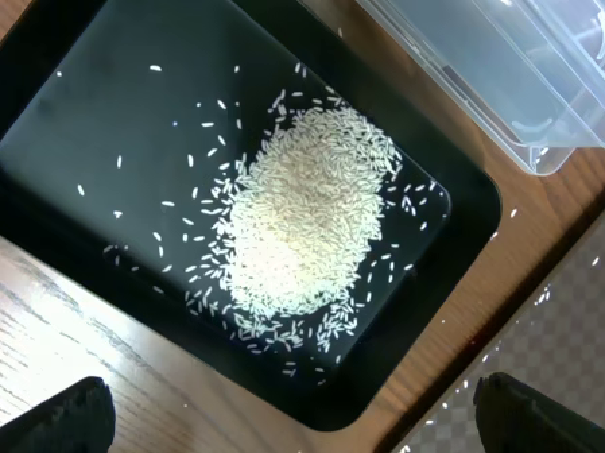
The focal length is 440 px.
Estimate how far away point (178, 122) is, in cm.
25.8
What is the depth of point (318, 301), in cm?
29.1
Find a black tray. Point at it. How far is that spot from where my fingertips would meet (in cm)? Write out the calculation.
Where the fingertips would meet: at (287, 399), depth ≈ 9.5 cm
Black tray: at (65, 105), depth ≈ 24.4 cm
Forward = object depth − fingertip depth = 24.4 − 9.5 = 14.9 cm
Right of the fingertips ≈ -12.6 cm
Down from the fingertips ≈ -11.1 cm
Total distance = √(forward² + right² + down²) = √(14.9² + (-12.6)² + (-11.1)²) = 22.4 cm
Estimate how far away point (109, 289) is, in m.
0.25
